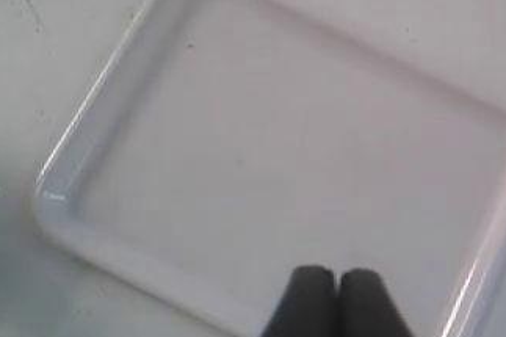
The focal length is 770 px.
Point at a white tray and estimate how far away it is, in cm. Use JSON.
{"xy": [243, 146], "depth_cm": 47.7}
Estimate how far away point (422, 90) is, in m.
0.488
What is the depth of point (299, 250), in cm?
45.9
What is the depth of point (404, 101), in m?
0.486
